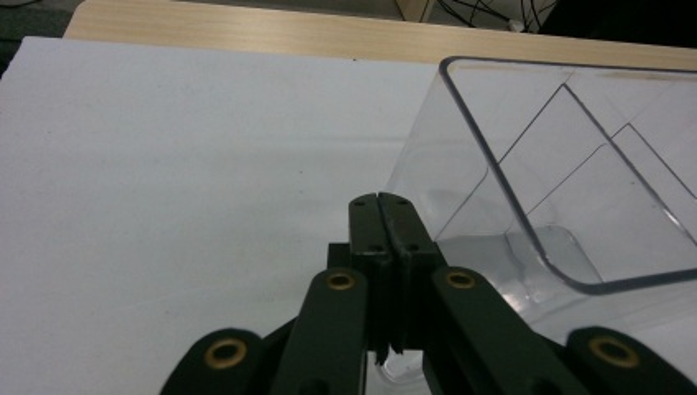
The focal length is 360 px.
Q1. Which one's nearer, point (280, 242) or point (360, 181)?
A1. point (280, 242)

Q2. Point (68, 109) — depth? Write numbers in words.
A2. seven inches

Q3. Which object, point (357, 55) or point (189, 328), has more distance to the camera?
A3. point (357, 55)

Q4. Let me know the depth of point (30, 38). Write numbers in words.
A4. eight inches

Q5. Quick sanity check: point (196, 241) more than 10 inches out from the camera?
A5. no

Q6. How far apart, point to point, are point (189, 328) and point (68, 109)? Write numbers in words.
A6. five inches

